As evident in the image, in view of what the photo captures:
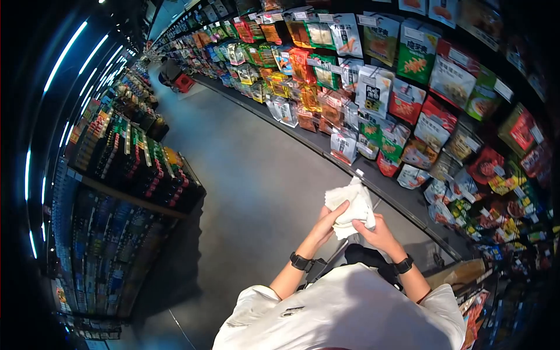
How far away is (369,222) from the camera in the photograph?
370 millimetres

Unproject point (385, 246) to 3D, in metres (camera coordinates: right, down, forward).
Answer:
(0.227, 0.166, 0.376)

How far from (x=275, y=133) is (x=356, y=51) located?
1355 millimetres

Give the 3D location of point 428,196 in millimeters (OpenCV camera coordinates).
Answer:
(1076, 137, 1121)

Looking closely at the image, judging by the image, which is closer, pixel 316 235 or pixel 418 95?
pixel 316 235

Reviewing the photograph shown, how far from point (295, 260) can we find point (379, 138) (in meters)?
1.018

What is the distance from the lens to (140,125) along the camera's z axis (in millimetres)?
2345

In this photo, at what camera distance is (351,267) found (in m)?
0.445

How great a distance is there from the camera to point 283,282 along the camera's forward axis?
0.418 m

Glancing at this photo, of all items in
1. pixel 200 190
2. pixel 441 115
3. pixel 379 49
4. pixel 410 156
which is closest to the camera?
pixel 441 115

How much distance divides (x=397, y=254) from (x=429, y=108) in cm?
63.0

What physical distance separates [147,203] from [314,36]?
88.59 inches

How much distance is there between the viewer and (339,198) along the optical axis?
465mm

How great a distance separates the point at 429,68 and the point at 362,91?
1.294 feet

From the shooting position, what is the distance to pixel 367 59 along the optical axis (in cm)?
75.4

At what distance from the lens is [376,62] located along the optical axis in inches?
28.73

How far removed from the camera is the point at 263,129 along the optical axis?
1.974 m

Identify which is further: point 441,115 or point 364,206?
point 441,115

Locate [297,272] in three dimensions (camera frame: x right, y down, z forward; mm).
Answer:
(13, 246, 426)

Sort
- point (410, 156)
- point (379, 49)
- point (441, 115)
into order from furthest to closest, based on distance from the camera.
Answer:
point (410, 156) → point (379, 49) → point (441, 115)

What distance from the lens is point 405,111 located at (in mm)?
752

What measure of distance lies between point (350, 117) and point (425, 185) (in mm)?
830

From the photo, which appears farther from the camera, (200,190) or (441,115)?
(200,190)
